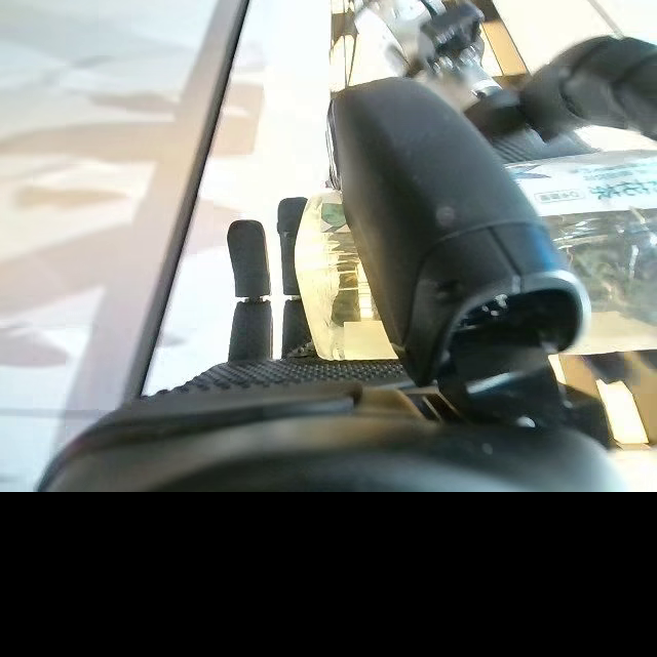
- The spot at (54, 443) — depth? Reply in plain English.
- Depth: 21.3cm.
